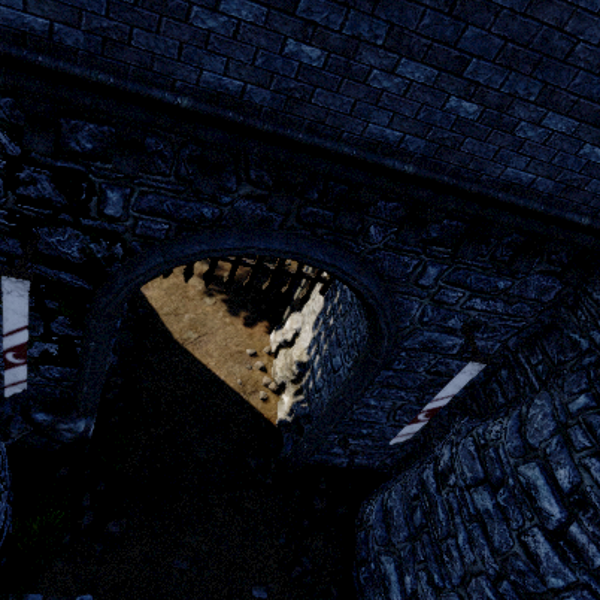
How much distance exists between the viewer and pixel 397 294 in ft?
26.3

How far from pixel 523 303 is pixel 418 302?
1866 mm

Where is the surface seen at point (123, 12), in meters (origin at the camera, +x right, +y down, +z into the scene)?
(-1.64, -2.66, 4.06)

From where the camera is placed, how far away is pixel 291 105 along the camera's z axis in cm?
489

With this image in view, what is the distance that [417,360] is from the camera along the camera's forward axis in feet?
31.1

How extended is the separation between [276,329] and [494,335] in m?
6.98

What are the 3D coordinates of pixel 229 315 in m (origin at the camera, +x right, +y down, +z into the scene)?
(-2.23, 0.41, 14.93)

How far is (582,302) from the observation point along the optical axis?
8.25 metres

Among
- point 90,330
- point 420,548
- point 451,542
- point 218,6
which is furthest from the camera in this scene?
point 420,548

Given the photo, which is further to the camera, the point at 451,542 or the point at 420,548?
the point at 420,548

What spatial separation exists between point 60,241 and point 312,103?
13.4 ft

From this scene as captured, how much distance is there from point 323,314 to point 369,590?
582 centimetres

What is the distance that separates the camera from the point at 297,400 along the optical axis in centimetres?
1254

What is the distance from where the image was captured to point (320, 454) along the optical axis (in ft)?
39.4

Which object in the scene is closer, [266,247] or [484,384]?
[266,247]

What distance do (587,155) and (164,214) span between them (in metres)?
5.38

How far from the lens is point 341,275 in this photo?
723 centimetres

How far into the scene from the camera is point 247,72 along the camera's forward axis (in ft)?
15.0

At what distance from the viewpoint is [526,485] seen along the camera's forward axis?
26.0 feet

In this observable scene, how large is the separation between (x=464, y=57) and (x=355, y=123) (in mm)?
1261

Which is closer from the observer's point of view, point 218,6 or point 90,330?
point 218,6

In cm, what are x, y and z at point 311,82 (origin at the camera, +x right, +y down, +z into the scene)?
(11, -227, 473)

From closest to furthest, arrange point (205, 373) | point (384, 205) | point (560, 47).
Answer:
point (560, 47)
point (384, 205)
point (205, 373)
